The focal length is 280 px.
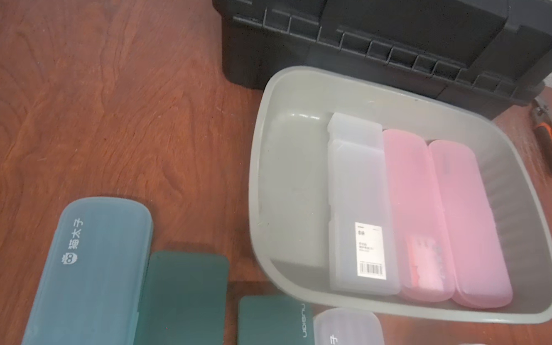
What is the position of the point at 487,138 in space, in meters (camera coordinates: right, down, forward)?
(0.298, -0.043, 0.385)

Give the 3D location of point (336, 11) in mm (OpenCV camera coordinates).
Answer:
(62, -148, 295)

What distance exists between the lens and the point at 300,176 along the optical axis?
341 mm

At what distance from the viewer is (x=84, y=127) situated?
0.321 metres

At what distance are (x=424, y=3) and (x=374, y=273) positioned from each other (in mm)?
258

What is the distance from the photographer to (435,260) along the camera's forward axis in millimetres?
302

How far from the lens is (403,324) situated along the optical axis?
0.923 ft

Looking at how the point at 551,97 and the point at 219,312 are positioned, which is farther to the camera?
the point at 551,97

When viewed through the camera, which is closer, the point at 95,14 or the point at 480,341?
the point at 480,341

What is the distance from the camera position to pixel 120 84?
1.178 ft

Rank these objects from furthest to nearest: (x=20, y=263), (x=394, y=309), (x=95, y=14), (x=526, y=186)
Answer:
(x=95, y=14) → (x=526, y=186) → (x=20, y=263) → (x=394, y=309)

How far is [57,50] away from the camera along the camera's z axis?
1.197ft

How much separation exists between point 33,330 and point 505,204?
51.9 centimetres

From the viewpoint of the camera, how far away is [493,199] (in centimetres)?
37.1

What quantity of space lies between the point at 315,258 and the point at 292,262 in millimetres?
26

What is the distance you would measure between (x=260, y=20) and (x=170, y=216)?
0.209m

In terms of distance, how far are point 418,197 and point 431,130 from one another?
11.0cm

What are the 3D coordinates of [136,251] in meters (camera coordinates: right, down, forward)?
(-0.125, 0.068, 0.253)

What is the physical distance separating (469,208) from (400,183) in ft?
0.320

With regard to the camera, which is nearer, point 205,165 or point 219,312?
point 219,312

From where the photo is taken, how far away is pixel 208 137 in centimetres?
34.6

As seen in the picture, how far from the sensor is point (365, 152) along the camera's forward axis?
35.0 centimetres

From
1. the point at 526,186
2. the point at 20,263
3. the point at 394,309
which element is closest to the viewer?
the point at 394,309
